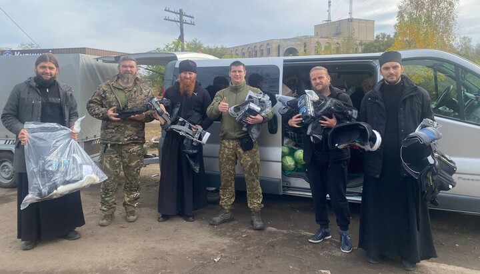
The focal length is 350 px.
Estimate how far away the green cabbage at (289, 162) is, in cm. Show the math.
Edges: (288, 155), (288, 171)
Actual span ≈ 21.1 cm
Apparent span = 171 − 155 = 16 px
Depth = focal length × actual span ÷ apparent span = 350 × 21.1 ÷ 16 = 461.6 cm
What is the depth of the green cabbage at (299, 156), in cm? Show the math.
Edges: (298, 149), (301, 164)
Actual span ≈ 21.3 cm
Apparent span = √((301 − 298)² + (164 − 149)²) = 15 px
Depth = focal length × actual span ÷ apparent span = 350 × 21.3 ÷ 15 = 497.0 cm
